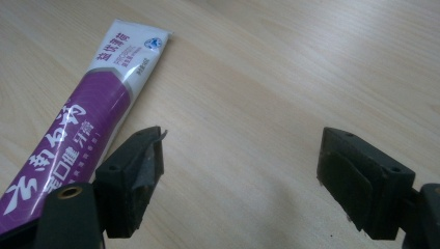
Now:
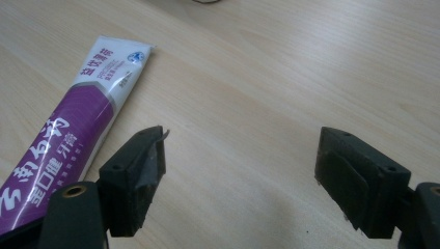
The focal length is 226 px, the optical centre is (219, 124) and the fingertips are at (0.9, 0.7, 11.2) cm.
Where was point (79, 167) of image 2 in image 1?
[95, 157]
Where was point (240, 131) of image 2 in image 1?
[260, 125]
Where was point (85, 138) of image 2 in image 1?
[101, 127]
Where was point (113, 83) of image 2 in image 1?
[130, 70]
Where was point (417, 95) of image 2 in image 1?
out of view
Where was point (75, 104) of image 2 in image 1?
[91, 90]
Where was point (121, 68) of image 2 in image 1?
[138, 55]
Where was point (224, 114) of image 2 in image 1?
[244, 107]
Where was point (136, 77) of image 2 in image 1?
[153, 64]
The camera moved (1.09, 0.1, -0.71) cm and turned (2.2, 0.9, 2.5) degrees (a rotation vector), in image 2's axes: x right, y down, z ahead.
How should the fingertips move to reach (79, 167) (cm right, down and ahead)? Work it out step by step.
In image 1: (95, 157)
Lens distortion: small
Corrected for the turn = (95, 157) rotated by (-2.2, -0.9, -2.5) degrees = (91, 172)
Parallax in x = 91 - 79 = 12 px
Pixels from centre = 91 - 219 = -128 px
Depth = (focal length × move right - pixels from centre × move ahead) / parallax = (226 × 1.09 - (-128) × (-0.71)) / 12 = (246.34 - 90.88) / 12 = 155.46 / 12 = 13.0 cm
Right of the camera = (x - centre x) × depth / focal length = (79 - 219) × 13.0 / 226 = -8.1 cm
Down from the camera = (y - centre y) × depth / focal length = (167 - 124) × 13.0 / 226 = 2.5 cm
Offset = (right, down, depth) - fingertips = (-8.1, 2.5, 13.0) - (0.9, 0.7, 11.2) = (-9.0, 1.8, 1.8) cm
Between the fingers? no
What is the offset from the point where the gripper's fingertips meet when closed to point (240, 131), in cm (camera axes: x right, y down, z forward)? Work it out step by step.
In image 1: (260, 125)
Lens distortion: small
Corrected for the turn = (260, 125) rotated by (-2.2, -0.9, -2.5) degrees = (257, 132)
Parallax in x = 257 - 240 = 17 px
Pixels from centre = 257 - 219 = 38 px
Depth = (focal length × move right - pixels from centre × move ahead) / parallax = (226 × 1.09 - 38 × (-0.71)) / 17 = (246.34 - (-26.98)) / 17 = 273.32 / 17 = 16.1 cm
Right of the camera = (x - centre x) × depth / focal length = (240 - 219) × 16.1 / 226 = 1.5 cm
Down from the camera = (y - centre y) × depth / focal length = (131 - 124) × 16.1 / 226 = 0.5 cm
Offset = (right, down, depth) - fingertips = (1.5, 0.5, 16.1) - (0.9, 0.7, 11.2) = (0.6, -0.2, 4.9) cm
Between the fingers? no
